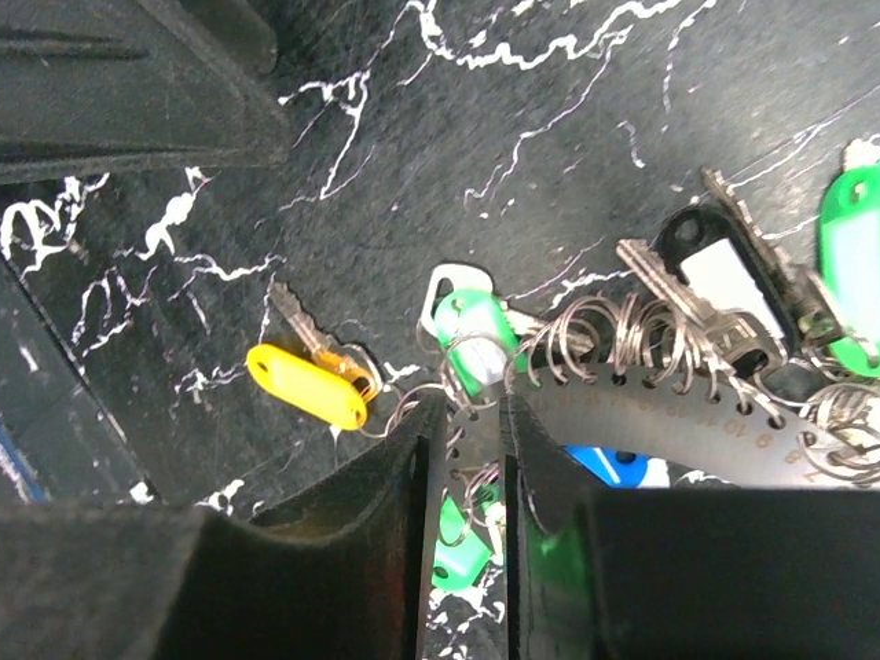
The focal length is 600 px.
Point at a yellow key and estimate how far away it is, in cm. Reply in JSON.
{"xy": [311, 388], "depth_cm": 20.1}
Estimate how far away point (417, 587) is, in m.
0.12
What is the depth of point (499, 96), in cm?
16.8
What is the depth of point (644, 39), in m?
0.15
